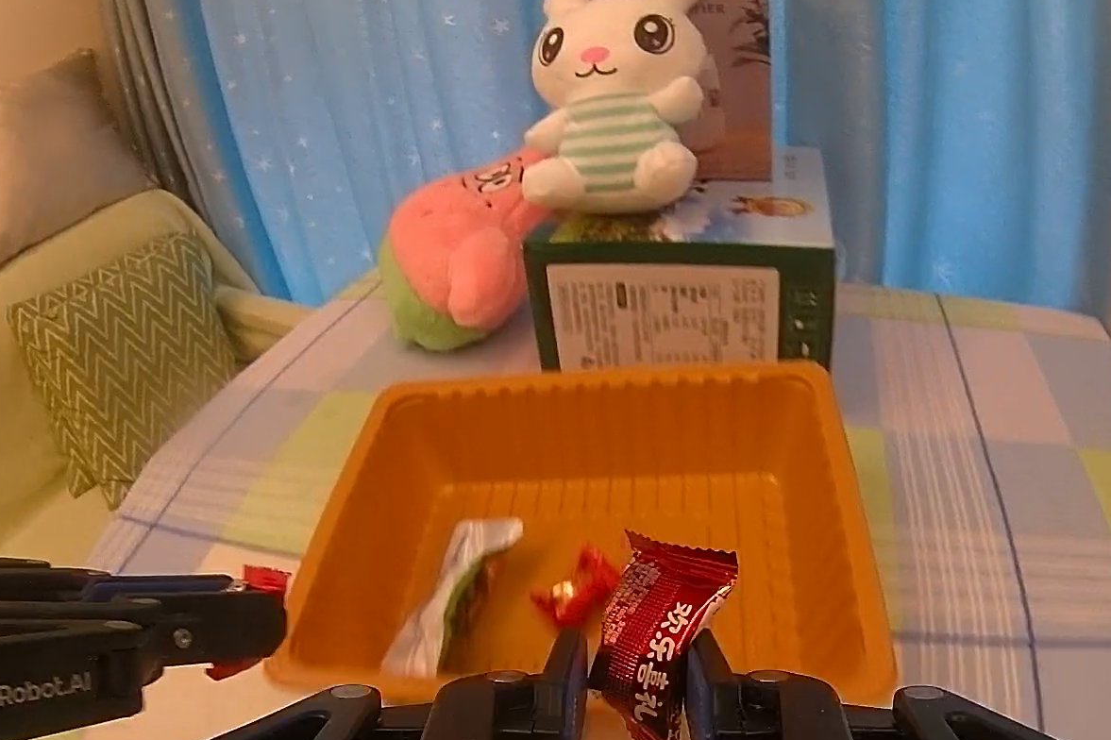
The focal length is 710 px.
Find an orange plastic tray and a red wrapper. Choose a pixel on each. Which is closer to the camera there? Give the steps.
Orange plastic tray: at (716, 456), depth ≈ 42.5 cm
Red wrapper: at (669, 592), depth ≈ 14.2 cm
Depths: 14.2 < 42.5
Answer: red wrapper
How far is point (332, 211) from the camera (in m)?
1.139
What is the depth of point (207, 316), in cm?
112.3
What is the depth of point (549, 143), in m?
0.440
